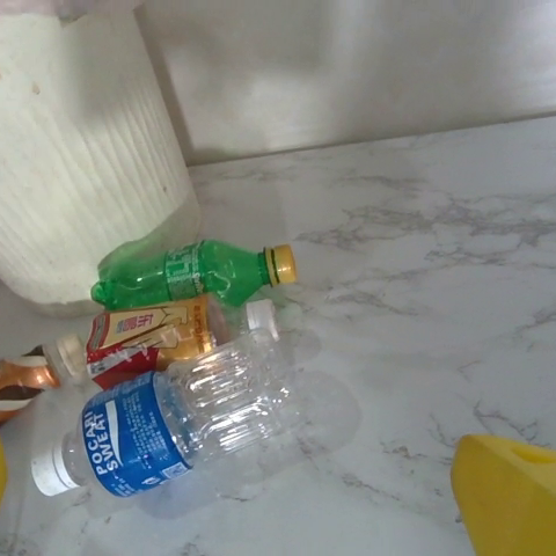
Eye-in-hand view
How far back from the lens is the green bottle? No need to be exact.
Depth: 342 millimeters.
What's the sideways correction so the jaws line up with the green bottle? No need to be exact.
Estimate: 6 millimeters to the left.
